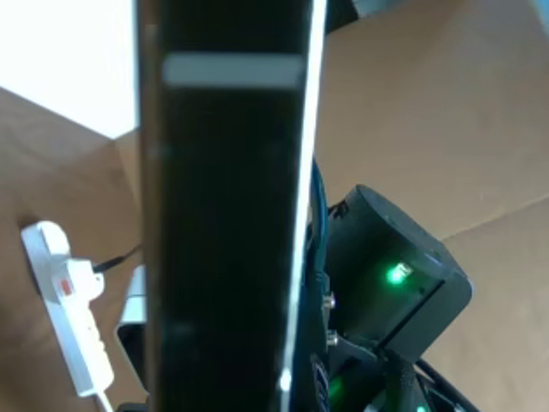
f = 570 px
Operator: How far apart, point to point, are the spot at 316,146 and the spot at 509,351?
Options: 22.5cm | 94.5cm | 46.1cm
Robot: 46.1cm
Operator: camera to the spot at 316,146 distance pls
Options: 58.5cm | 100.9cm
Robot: 100.9cm
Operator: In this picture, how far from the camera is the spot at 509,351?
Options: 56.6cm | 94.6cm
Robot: 94.6cm
